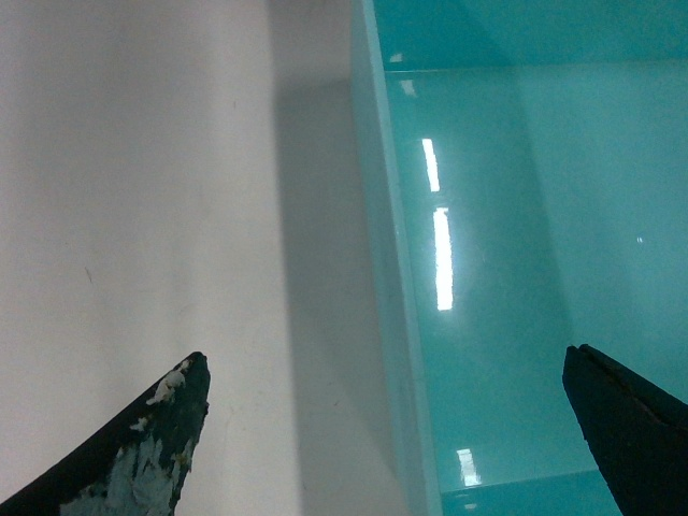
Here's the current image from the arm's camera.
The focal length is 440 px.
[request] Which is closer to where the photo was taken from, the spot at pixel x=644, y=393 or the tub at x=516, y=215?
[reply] The spot at pixel x=644, y=393.
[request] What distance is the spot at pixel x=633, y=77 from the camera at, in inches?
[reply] Approximately 10.1 inches.
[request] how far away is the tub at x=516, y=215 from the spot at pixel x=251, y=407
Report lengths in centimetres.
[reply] Approximately 16.6 centimetres.
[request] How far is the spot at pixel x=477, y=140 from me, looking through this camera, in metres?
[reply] Approximately 0.239 metres.
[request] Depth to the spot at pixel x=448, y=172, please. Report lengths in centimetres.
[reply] Approximately 23.3 centimetres.
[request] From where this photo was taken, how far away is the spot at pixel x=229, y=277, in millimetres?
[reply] Approximately 211 millimetres.
